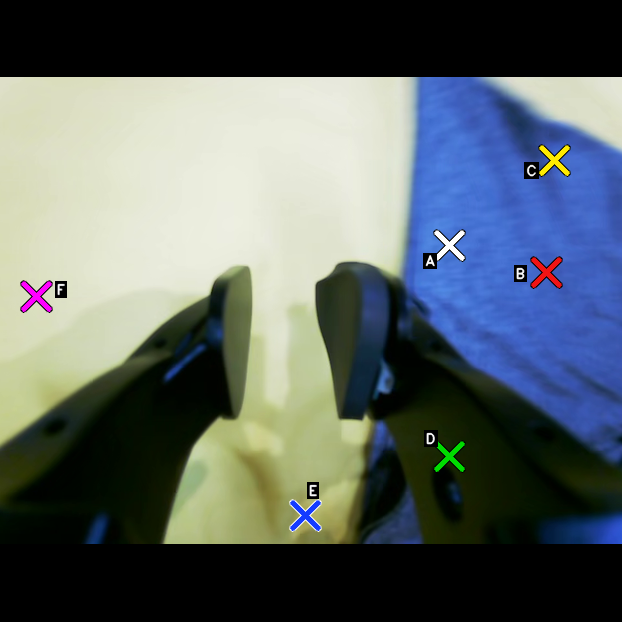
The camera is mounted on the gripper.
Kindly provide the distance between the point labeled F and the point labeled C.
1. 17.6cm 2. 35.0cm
2.
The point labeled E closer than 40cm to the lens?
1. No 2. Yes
2.
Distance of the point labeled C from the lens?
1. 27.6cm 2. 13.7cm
1.
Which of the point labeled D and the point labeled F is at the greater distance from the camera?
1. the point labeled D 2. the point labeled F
2.
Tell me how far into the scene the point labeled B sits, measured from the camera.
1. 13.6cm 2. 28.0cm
2.
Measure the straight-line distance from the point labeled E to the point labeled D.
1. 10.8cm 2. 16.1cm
2.
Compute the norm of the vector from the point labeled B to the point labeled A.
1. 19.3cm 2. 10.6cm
2.
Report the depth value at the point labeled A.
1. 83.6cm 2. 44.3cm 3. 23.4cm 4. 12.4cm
3.
